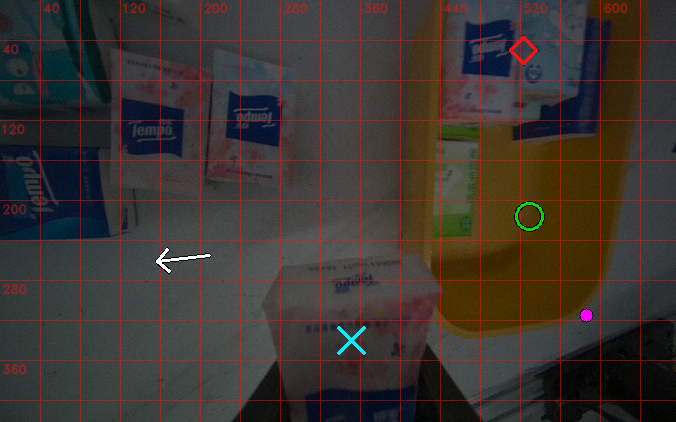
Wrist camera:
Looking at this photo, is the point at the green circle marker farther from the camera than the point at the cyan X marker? yes
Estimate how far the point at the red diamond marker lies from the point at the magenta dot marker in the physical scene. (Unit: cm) 30.8
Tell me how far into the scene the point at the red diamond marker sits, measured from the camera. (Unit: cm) 15.1
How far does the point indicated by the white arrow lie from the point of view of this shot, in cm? 17.5
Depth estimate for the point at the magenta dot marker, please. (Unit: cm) 28.5
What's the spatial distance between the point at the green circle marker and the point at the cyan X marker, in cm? 24.9
